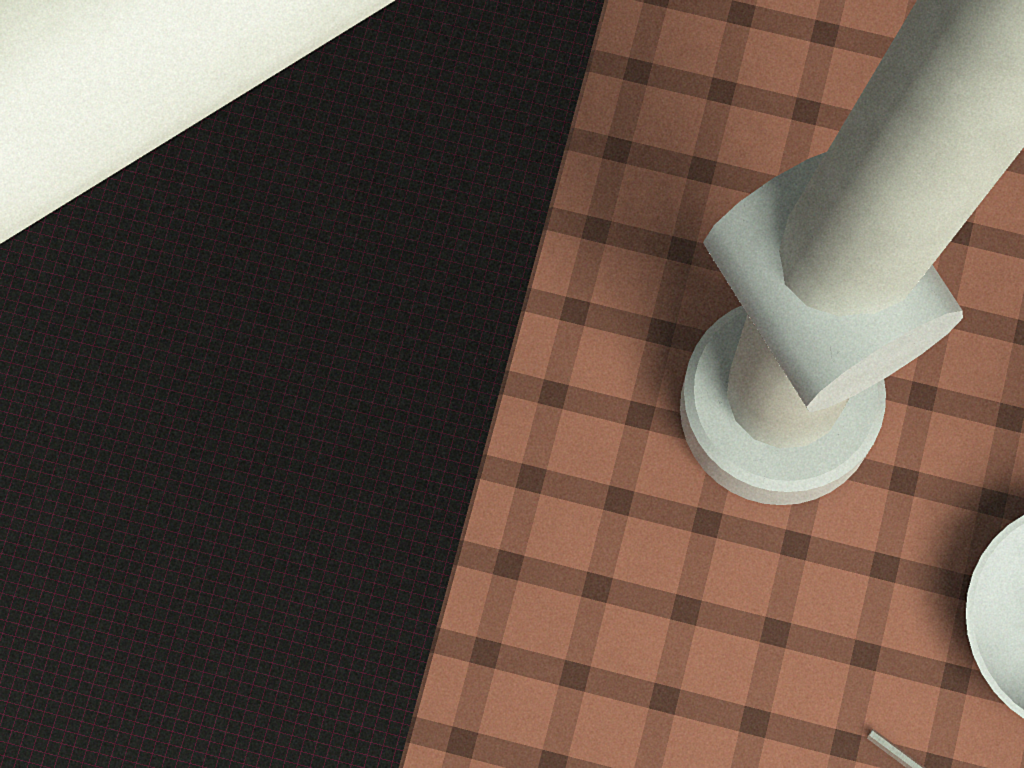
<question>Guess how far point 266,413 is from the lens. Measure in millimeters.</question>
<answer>1965 mm</answer>
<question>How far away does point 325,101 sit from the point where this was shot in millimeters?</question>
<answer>2038 mm</answer>
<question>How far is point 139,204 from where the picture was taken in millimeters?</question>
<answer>2015 mm</answer>
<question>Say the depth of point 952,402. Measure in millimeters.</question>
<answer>1036 mm</answer>
